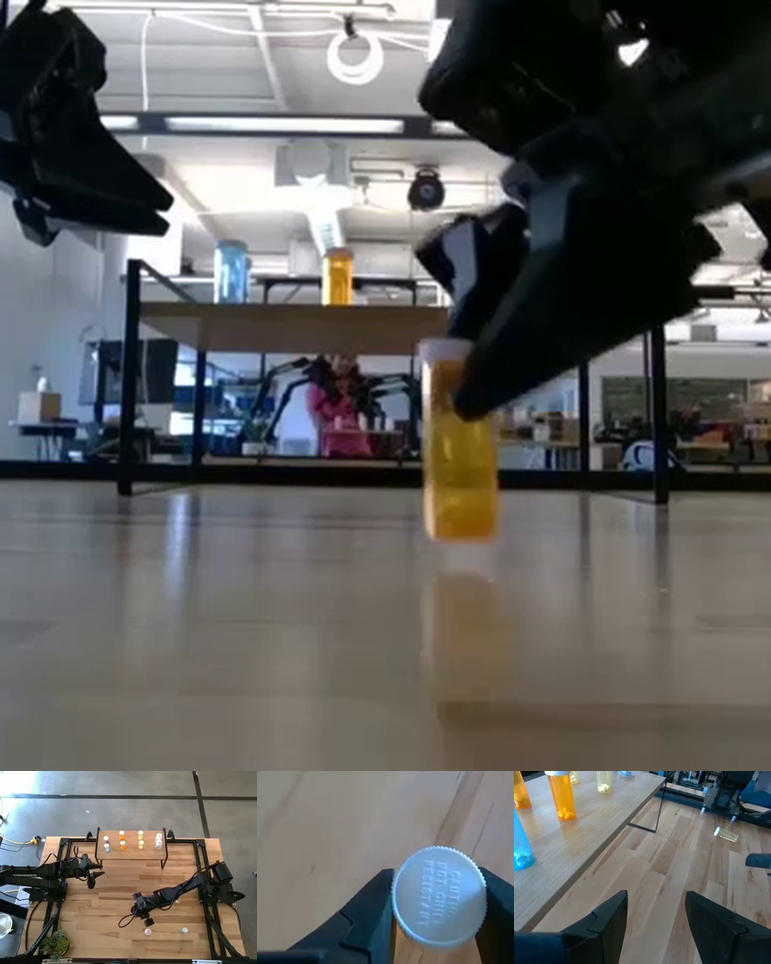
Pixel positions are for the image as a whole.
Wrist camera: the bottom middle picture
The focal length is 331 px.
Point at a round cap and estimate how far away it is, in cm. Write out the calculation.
Location: (439, 896)
Edge pixels: (438, 846), (438, 947)
Apparent size = 947 - 846 = 101 px
Actual size ≈ 2.6 cm
Depth = focal length * actual size / apparent size = 331 * 2.6 / 101 = 8.5 cm
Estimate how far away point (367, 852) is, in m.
0.161
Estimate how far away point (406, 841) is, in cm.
16.3
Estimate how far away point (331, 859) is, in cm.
15.9
